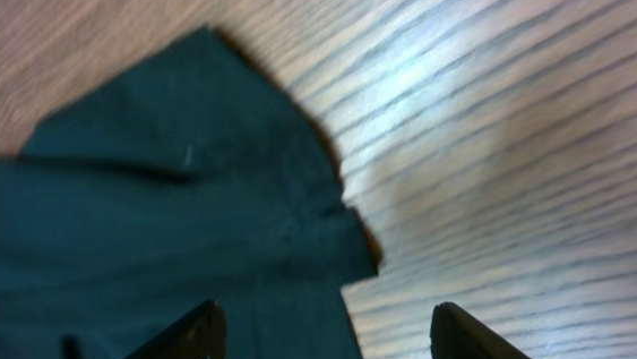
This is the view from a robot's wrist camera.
depth check: point column 76, row 287 vs point column 200, row 164, which is farther
Answer:
point column 76, row 287
Report the depth value at point column 378, row 351. Measure in metres. Round it. Just the number.
Answer:
0.19
Say the depth of point column 57, row 296. Measure in metres. Round it. Just the number.
Answer:
0.26
